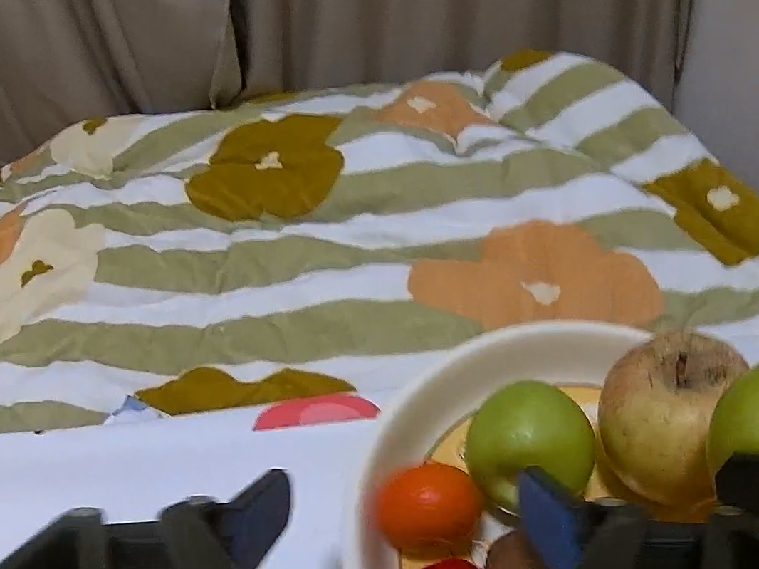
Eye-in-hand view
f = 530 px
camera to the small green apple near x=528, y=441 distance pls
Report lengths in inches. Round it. The depth is 7 in.
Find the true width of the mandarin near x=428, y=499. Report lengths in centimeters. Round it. Something like 4 cm.
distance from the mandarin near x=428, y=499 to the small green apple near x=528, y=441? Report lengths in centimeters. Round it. Approximately 4 cm.
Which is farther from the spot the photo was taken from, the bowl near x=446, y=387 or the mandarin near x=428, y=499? The bowl is the more distant one.
